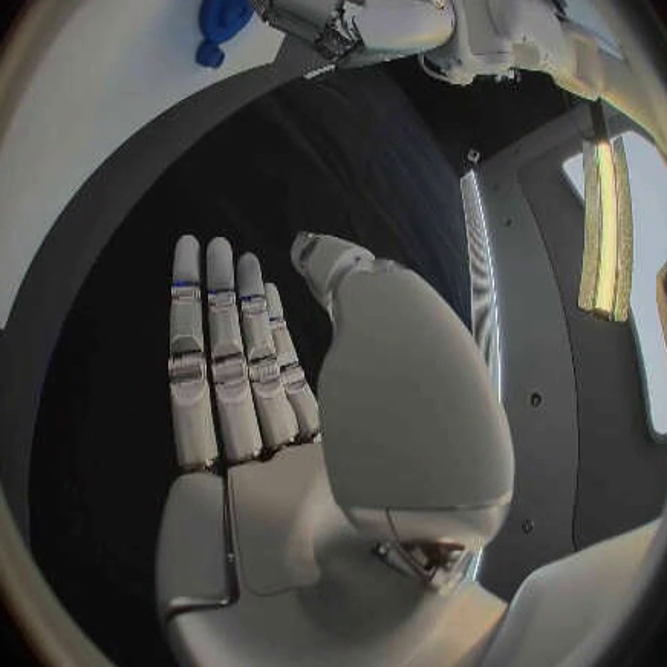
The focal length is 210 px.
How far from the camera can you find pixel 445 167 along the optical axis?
1.915 m

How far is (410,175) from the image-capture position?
1.257 metres

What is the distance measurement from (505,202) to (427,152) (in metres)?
0.961

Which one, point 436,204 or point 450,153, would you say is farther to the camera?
point 450,153

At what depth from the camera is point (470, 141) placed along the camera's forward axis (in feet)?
5.831

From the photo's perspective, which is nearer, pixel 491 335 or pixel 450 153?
pixel 491 335

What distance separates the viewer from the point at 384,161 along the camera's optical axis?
1.063 metres

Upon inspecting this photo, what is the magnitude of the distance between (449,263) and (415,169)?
662mm

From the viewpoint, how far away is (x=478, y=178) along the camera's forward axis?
1950 millimetres

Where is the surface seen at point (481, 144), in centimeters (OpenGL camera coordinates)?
(184.4, 184.6, -172.3)

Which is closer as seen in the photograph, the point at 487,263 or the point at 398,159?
the point at 398,159

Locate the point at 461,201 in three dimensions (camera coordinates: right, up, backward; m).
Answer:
(1.607, 1.307, -2.071)

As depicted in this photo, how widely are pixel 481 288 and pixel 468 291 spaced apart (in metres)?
0.129

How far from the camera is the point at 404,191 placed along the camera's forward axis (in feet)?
3.794

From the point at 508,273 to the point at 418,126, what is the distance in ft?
4.838

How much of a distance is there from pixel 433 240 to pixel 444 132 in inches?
66.80

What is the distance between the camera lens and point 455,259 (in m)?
1.573

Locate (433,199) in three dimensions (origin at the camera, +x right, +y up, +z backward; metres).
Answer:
(0.842, 0.887, -1.456)

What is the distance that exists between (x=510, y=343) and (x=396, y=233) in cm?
120.8

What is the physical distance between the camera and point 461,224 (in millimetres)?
1884

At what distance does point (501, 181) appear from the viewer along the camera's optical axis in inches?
63.86
